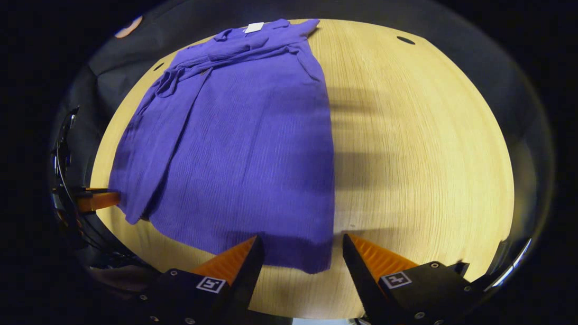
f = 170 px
Operator: Tell which is farther away: point 378,112 or point 257,219.
Robot: point 378,112
Operator: what is distance of point 425,211 to the camera
Robot: 4.9 inches
Operator: From the camera's point of view, is point 361,57 more than 21 inches away?
Robot: no
Operator: Depth estimate for point 382,120, please.
Robot: 6.6 inches
Operator: point 396,284 further from lens than point 283,53
Robot: no
Operator: Point 396,284 to point 378,112, how far?
Robot: 7.5 inches
